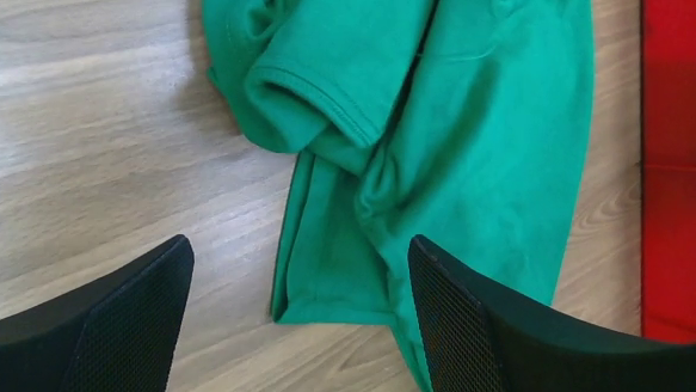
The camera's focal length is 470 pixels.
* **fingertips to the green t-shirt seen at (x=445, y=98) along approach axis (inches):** 3
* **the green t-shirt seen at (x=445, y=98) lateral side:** right
